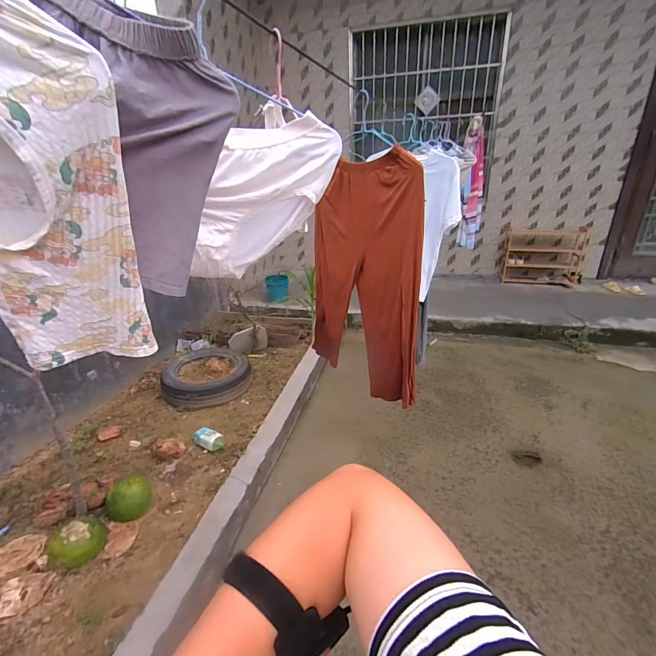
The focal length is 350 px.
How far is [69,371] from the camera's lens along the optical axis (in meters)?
2.351

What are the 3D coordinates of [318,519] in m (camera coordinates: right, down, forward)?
(-0.007, 0.150, 0.273)

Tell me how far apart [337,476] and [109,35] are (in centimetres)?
45.7

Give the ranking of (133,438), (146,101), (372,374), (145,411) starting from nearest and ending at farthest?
(146,101)
(372,374)
(133,438)
(145,411)

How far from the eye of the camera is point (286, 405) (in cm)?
232.0

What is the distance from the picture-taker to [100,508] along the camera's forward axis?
171.8 cm

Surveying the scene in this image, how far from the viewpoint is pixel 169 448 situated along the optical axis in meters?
2.079

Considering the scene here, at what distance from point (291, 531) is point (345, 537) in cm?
4.2

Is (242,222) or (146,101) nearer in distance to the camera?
(146,101)

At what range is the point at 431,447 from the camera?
2.060 m

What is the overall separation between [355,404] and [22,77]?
2.481 metres

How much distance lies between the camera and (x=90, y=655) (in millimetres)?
1206

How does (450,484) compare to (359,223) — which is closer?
(359,223)

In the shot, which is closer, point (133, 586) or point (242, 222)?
point (242, 222)

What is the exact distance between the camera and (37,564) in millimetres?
1517

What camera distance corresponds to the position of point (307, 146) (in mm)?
553

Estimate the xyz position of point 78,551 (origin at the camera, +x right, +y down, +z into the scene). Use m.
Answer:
(-1.061, 0.953, 1.479)

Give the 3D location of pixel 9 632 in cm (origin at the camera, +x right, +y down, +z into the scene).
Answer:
(-118.6, 113.2, 129.2)

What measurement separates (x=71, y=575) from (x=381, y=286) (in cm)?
175.6

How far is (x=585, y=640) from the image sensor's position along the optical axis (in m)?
1.158

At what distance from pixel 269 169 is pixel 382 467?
1.825m

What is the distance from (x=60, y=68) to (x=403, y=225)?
0.853m

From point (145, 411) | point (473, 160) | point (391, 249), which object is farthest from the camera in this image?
point (145, 411)
